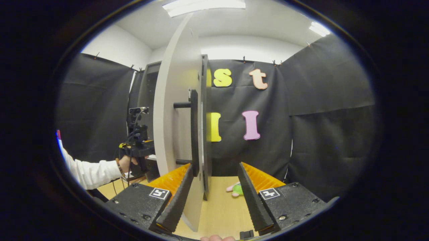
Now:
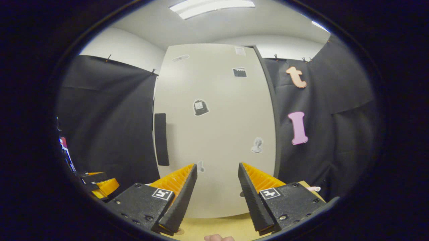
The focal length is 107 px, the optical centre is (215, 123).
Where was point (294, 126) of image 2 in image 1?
[247, 123]
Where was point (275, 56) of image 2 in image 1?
[243, 58]
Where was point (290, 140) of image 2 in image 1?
[242, 135]
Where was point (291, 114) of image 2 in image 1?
[245, 113]
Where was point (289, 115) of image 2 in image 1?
[243, 113]
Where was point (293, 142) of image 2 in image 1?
[245, 138]
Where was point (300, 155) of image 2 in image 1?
[253, 150]
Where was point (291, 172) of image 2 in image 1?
hidden
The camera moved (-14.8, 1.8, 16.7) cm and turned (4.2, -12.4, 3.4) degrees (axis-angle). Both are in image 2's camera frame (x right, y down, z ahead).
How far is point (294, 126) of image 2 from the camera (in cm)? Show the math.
Match in image 1: (247, 123)
Lens distortion: too large to triangulate
Depth by eye: about 70.0 cm
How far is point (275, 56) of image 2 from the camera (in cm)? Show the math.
Match in image 1: (243, 58)
Lens distortion: too large to triangulate
Depth by eye: about 80.6 cm
